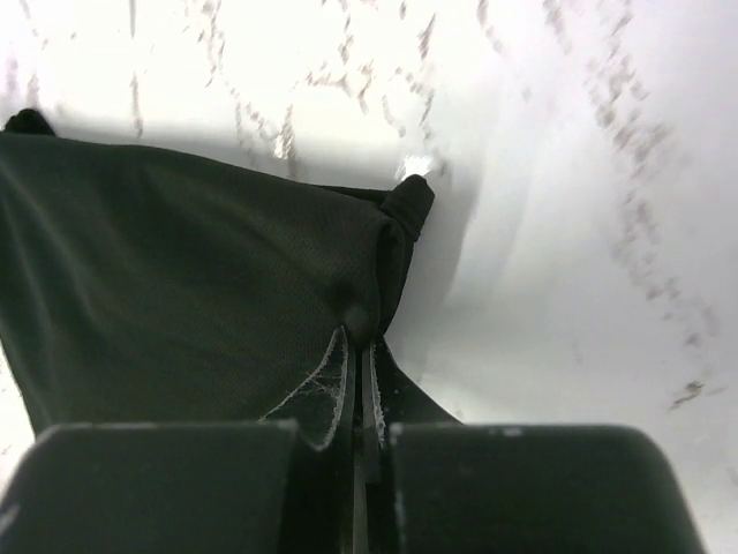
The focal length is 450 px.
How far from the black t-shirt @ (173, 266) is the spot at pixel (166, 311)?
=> 19 millimeters
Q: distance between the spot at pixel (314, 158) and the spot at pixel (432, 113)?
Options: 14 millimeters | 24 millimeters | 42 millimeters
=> 42 millimeters
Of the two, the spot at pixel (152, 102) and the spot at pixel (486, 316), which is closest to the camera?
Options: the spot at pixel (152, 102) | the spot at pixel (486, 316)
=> the spot at pixel (486, 316)
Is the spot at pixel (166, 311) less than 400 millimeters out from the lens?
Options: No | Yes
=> Yes
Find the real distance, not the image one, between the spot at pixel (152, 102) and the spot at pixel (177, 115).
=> 14 millimeters
